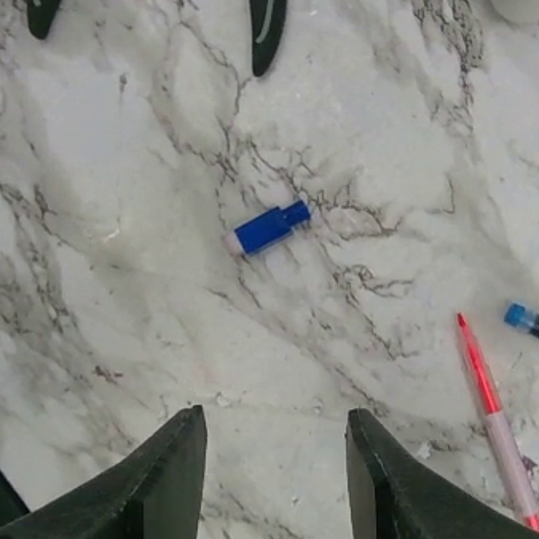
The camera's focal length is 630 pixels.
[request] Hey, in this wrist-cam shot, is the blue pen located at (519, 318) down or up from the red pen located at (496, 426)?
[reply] up
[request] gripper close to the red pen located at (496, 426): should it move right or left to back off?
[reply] left
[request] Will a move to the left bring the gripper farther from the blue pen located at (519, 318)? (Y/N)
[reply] Y
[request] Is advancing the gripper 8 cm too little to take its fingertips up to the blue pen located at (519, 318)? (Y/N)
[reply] Y
